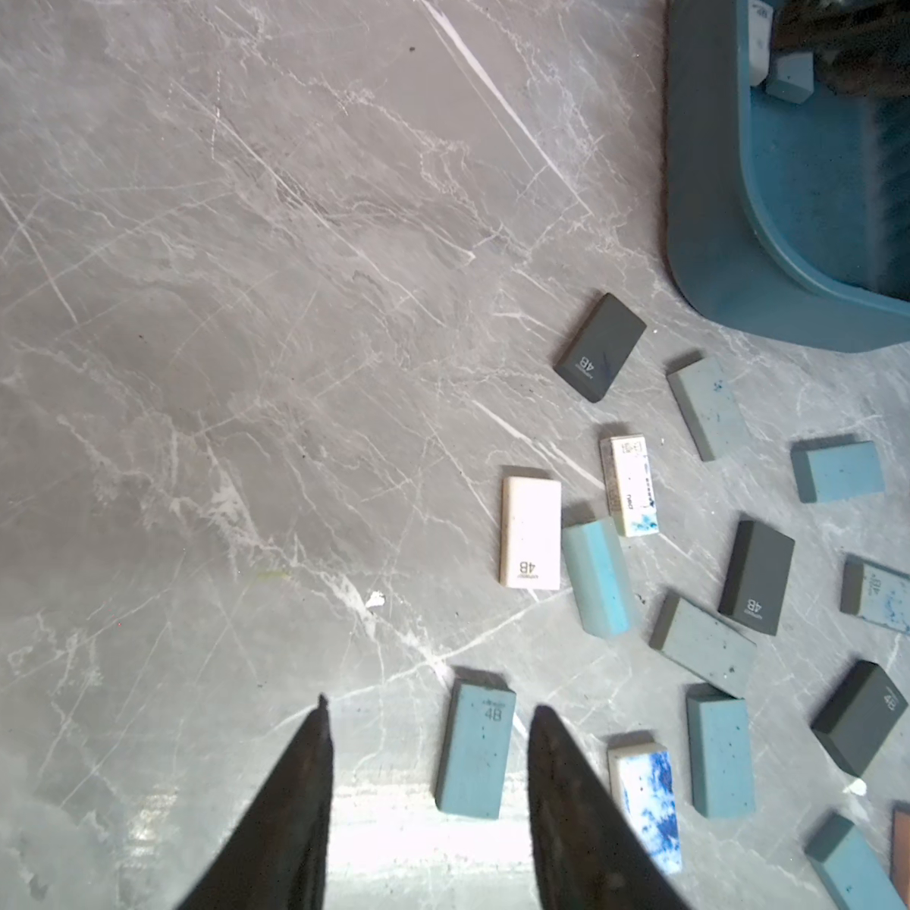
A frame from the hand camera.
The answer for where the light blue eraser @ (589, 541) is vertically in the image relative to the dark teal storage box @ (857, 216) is down.
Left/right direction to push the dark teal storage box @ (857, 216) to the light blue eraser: left.
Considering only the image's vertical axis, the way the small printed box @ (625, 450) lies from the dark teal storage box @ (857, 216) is down.
